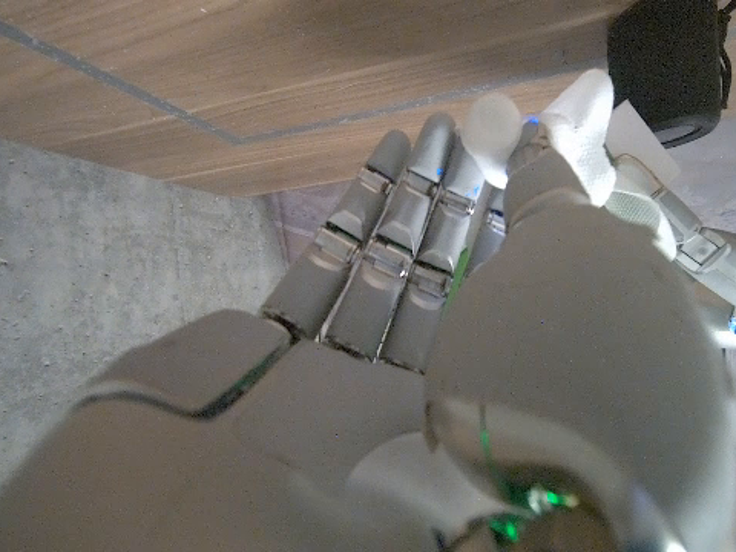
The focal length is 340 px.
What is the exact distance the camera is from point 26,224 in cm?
49.5

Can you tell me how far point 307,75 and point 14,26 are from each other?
8.11 inches

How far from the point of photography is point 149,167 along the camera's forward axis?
60.1cm

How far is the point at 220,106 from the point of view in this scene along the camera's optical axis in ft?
1.365

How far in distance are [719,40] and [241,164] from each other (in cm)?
60.7

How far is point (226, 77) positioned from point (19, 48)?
0.468 ft

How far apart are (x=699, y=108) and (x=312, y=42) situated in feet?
1.061

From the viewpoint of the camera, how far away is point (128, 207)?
2.001 ft

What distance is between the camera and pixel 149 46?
318mm

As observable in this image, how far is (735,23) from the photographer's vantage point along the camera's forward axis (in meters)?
0.282

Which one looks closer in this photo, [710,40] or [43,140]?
[710,40]

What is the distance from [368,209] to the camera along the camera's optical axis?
0.372 feet

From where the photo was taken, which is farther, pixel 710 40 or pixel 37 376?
pixel 37 376

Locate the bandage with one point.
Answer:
(583, 112)

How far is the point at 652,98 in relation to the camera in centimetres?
25.3

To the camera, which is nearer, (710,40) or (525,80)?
(710,40)

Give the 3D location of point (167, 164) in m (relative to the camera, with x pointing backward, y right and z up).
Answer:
(-0.591, -0.304, 0.159)

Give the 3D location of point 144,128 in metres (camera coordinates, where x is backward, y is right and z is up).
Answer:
(-0.465, -0.263, 0.165)
